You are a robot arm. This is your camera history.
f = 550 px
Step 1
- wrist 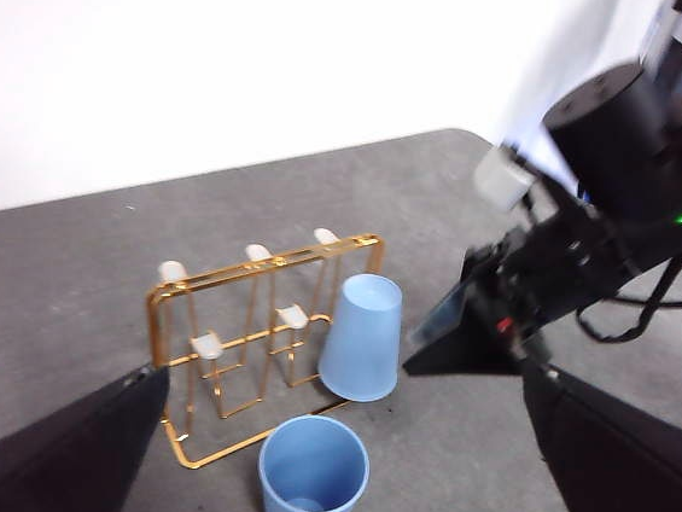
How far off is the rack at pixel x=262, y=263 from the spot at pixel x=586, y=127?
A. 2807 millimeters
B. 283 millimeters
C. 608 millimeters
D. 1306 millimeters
B
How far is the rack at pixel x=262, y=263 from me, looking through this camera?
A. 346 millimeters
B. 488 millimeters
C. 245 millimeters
B
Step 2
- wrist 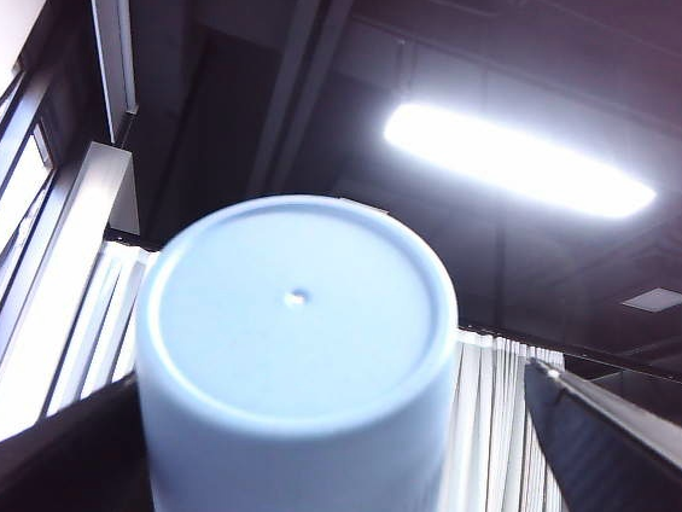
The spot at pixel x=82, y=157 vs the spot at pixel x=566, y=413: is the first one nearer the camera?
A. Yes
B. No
B
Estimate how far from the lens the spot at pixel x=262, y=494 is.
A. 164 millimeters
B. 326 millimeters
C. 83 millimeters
C
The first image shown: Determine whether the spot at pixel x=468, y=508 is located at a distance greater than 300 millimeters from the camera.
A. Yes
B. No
A
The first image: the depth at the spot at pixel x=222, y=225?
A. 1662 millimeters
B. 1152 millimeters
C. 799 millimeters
C
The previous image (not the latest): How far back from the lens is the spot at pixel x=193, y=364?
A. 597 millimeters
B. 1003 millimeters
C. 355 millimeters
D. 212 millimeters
A
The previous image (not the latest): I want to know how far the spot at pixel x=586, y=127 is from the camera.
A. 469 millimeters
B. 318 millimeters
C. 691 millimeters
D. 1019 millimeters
B
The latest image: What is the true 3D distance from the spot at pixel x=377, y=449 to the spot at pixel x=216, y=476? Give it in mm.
25 millimeters
